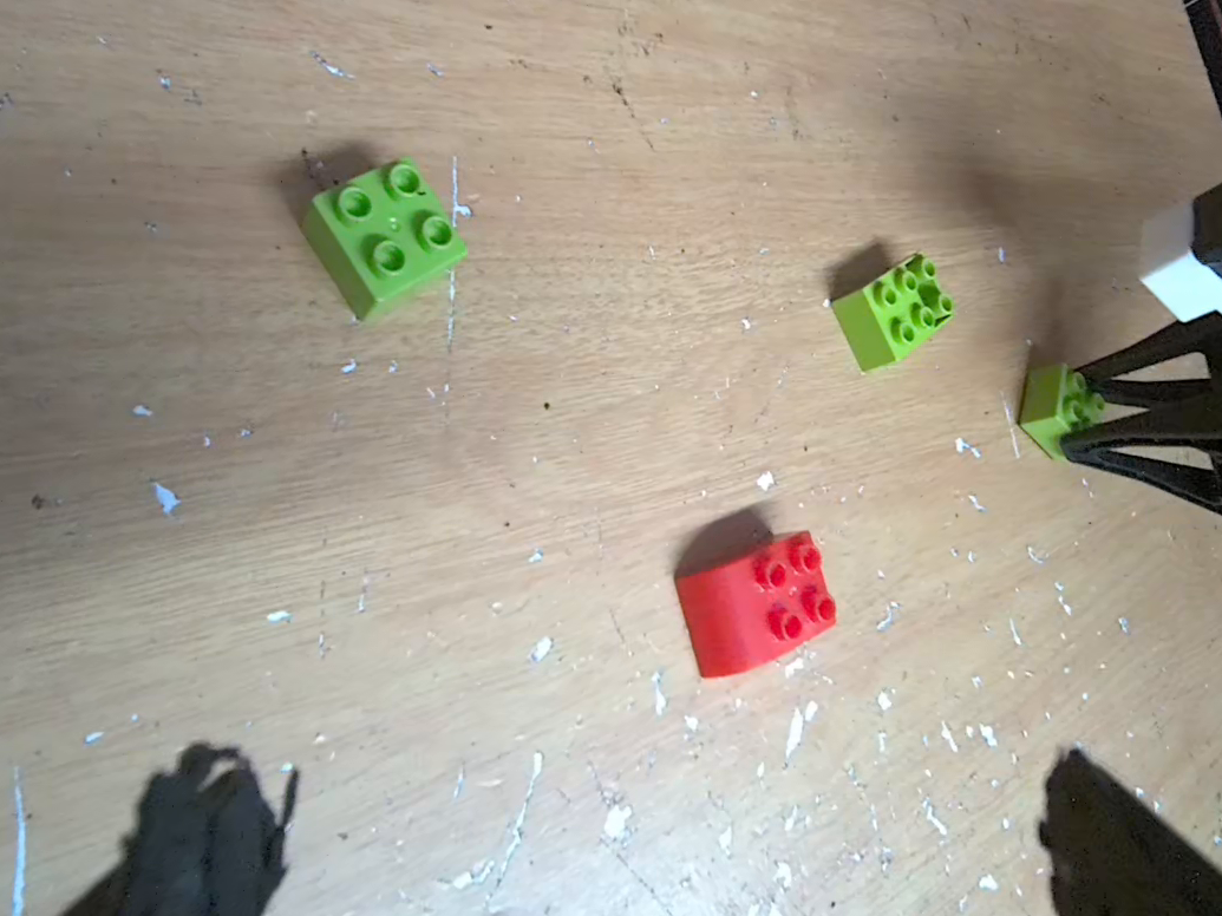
Question: If the image were mistakenly rotated a full 360 degrees, which side of centre would the lime green lego brick at (376, 229) land on, right or left?
Answer: left

Question: Pushing the red plastic brick at (753, 607) over toward the lime green lego brick at (376, 229): right or left, camera view?
Answer: left

